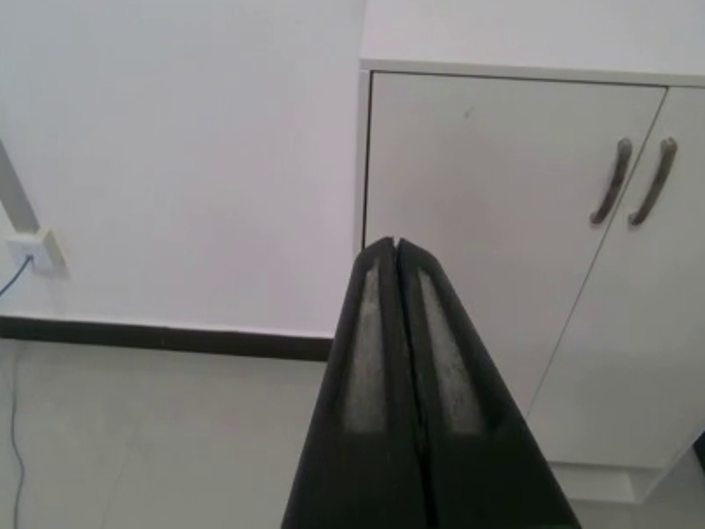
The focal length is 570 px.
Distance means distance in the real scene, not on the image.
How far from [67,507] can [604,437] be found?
976 millimetres

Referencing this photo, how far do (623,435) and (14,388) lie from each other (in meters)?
1.210

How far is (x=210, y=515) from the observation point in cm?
106.1

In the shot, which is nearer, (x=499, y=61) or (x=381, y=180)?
(x=499, y=61)

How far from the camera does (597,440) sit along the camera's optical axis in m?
0.938

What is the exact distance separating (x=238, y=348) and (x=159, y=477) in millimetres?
314

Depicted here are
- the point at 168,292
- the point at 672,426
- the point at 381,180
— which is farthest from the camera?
the point at 168,292

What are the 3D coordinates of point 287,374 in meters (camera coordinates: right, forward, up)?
(-0.145, 1.271, -0.244)

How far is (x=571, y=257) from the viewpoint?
66.3 centimetres

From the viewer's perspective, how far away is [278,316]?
1.224 m

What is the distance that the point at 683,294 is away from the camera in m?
0.687

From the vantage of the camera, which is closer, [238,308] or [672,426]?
[672,426]

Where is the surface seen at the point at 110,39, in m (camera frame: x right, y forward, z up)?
(-0.344, 0.825, 0.320)

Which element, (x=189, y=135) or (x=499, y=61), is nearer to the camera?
(x=499, y=61)

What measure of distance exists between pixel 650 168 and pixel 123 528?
1.037 m

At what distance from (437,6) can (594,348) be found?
1.570 feet

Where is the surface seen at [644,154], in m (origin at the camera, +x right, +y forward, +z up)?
(0.284, 0.563, 0.107)

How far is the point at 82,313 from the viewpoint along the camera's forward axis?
1.252 m

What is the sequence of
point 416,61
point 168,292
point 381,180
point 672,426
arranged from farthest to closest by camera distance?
point 168,292
point 672,426
point 381,180
point 416,61

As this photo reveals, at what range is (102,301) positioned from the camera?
1.220 metres

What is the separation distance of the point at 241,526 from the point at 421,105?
860 mm

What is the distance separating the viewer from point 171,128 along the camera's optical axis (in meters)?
0.919

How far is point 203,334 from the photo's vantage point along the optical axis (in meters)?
1.264
